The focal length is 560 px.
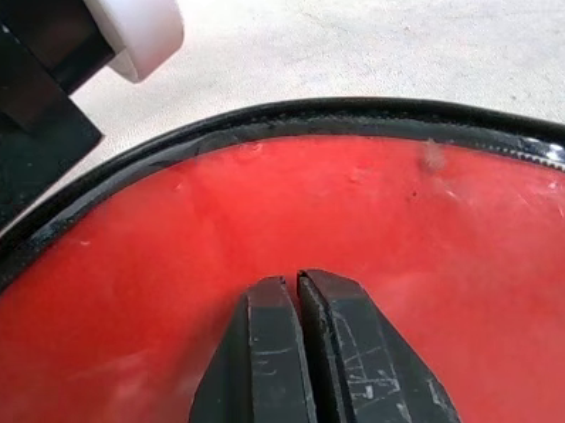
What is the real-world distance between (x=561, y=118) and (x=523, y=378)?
0.291 feet

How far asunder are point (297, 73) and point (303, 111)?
0.038 meters

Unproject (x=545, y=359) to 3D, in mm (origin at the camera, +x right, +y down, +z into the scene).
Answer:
(45, 26, 98)

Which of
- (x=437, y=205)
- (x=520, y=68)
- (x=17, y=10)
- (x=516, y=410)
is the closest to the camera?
(x=17, y=10)

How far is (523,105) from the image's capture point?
0.161 m

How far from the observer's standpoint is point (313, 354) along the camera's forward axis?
0.256 ft

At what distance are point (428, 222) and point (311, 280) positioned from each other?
3.1cm

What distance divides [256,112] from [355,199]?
34 millimetres

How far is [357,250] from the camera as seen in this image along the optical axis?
0.371 feet

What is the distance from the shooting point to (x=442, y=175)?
0.124 m

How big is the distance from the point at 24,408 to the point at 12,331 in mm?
15

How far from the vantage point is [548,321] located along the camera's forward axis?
0.103 m

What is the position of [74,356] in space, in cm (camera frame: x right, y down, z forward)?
(-3.8, 2.7, 9.9)

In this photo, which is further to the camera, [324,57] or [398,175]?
[324,57]

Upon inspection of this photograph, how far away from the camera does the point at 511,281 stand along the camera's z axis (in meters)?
0.108

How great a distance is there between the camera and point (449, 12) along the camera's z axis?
187 millimetres

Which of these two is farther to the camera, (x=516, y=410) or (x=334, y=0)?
(x=334, y=0)

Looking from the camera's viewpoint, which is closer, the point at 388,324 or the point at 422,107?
the point at 388,324

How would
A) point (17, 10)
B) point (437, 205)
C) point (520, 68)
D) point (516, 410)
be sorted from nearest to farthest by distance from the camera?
point (17, 10) < point (516, 410) < point (437, 205) < point (520, 68)

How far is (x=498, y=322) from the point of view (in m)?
0.103

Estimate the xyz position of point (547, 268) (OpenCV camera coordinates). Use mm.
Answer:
(50, 11, 110)

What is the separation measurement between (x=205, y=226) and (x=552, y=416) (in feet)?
0.233

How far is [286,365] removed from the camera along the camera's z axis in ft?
0.227
